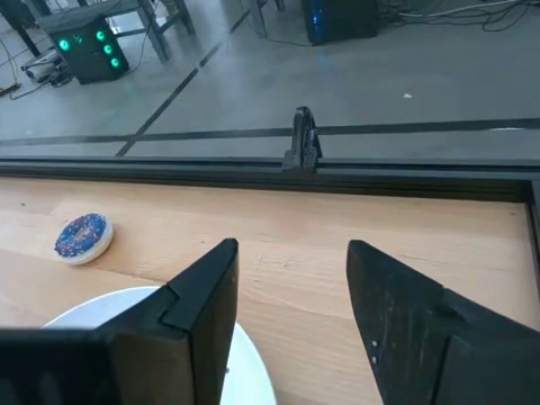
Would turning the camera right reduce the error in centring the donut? no
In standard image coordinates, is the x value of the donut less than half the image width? yes
